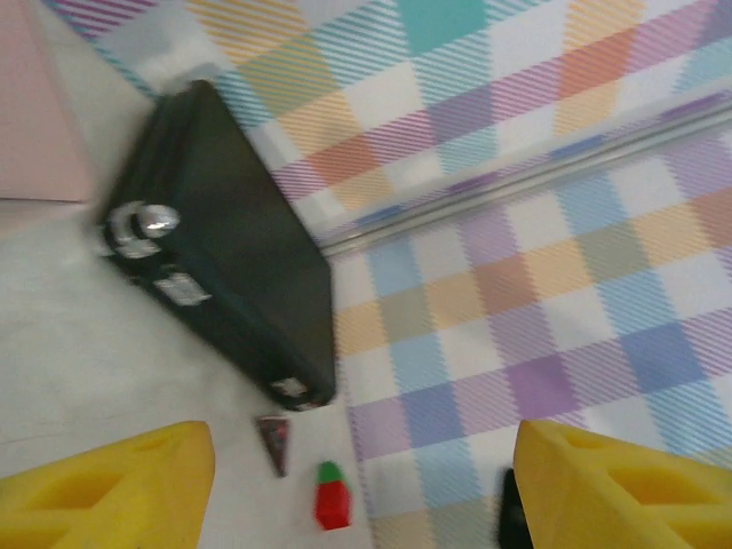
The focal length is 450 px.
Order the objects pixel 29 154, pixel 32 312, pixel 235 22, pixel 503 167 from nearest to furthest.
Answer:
pixel 29 154, pixel 32 312, pixel 235 22, pixel 503 167

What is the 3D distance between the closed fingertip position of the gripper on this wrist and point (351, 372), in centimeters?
71.5

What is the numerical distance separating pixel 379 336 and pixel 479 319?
0.177 meters

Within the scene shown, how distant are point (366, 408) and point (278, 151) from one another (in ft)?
1.457

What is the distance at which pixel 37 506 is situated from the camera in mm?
63

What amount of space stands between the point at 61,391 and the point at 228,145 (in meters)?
0.243

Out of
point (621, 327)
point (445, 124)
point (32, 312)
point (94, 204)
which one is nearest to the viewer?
point (32, 312)

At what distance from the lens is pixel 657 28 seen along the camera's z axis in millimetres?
541

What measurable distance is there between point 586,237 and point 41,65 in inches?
29.48

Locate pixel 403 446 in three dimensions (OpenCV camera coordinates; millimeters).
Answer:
(71, 278, 729)

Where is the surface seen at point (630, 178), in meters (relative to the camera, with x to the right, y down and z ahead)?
(0.453, -0.162, 0.744)

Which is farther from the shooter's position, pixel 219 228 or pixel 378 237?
pixel 378 237

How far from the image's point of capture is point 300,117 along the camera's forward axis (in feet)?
1.804

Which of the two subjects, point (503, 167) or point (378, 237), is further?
point (378, 237)

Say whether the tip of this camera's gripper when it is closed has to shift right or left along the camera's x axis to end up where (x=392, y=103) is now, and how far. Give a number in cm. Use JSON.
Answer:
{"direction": "right", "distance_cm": 4.1}

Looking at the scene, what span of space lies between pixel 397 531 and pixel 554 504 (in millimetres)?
710

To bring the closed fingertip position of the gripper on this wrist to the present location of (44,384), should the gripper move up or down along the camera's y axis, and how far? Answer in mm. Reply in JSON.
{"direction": "down", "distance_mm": 25}

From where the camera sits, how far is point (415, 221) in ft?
2.684

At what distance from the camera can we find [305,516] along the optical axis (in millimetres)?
475

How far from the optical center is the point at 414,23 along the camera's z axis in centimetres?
46.3

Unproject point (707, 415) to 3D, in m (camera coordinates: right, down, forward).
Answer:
(0.480, 0.193, 0.613)

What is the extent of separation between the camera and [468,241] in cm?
80.2

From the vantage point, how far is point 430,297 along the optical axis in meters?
0.793

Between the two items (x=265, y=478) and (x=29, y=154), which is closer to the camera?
(x=29, y=154)

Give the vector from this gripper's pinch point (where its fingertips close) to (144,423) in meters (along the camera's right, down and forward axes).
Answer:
(-0.147, 0.066, 0.211)

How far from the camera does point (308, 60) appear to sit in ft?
1.560

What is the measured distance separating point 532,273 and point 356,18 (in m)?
0.492
